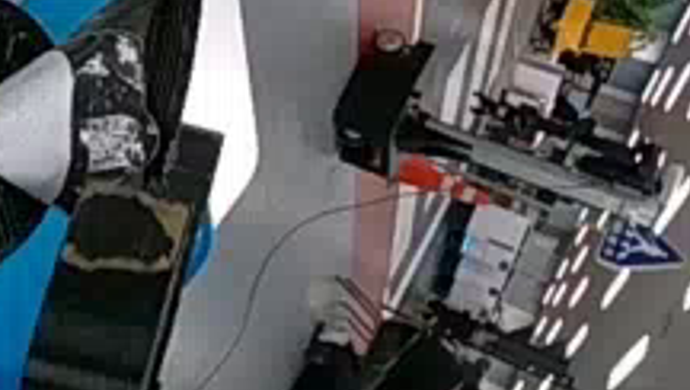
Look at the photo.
How far is the spot at <413, 119> from the spot at <602, 158>? [m] Answer: 0.88
Would you say the spot at <448, 4> sits under 6 m away from the camera? Answer: Yes
Estimate the distance between the camera and the spot at <365, 87>. [m] Answer: 3.40
Is the spot at <43, 257> in front of the spot at <416, 103>, as seen from the camera? Answer: Yes
